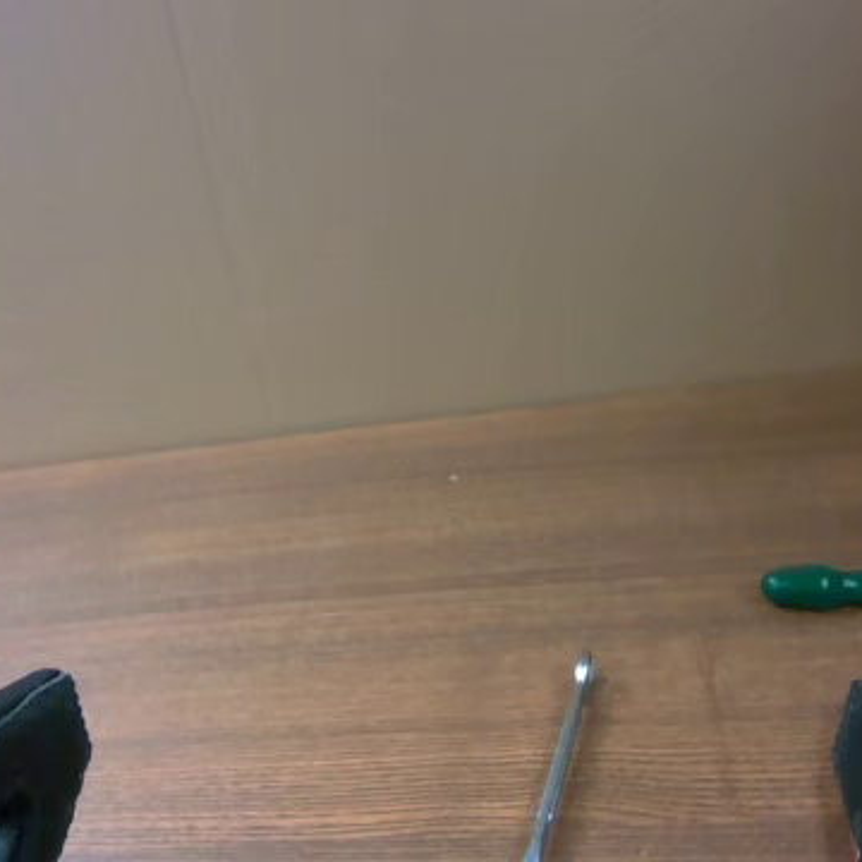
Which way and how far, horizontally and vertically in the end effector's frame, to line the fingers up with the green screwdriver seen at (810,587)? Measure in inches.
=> Right 6.5 in / down 6.0 in
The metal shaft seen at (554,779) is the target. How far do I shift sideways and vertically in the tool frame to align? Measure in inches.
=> Right 1.4 in / down 7.0 in
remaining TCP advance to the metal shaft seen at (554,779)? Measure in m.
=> 0.147 m
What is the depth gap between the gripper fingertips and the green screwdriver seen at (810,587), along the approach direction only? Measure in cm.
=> 23.4 cm
